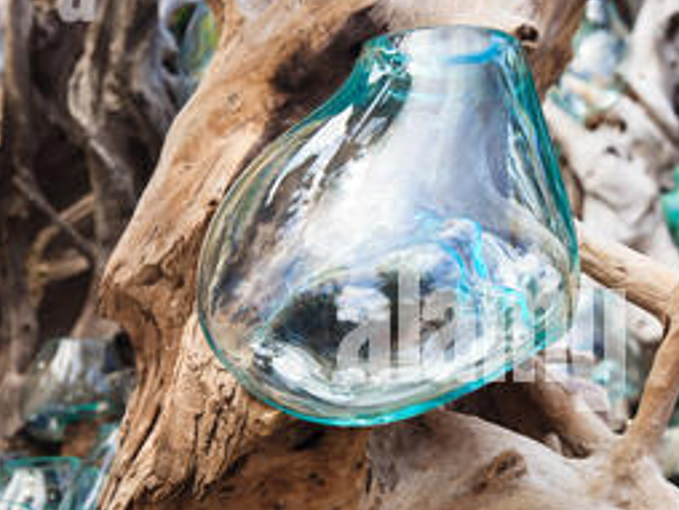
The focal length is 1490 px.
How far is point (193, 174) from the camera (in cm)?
95.5
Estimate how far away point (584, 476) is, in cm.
96.7
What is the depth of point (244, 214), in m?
0.79
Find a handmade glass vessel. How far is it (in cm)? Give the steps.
Location: (396, 238)
Edges: (263, 399), (527, 70)
Span in pixels = √((527 − 263)² + (399 − 70)²) = 422 px
Actual span ≈ 21.9 cm
Distance = focal length × actual span ÷ span in pixels = 1490 × 21.9 ÷ 422 = 77.3 cm
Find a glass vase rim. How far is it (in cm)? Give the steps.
Location: (450, 60)
Edges: (364, 44), (519, 44)
Span in pixels = 519 − 364 = 155 px
Actual span ≈ 8.4 cm
Distance = focal length × actual span ÷ span in pixels = 1490 × 8.4 ÷ 155 = 80.7 cm
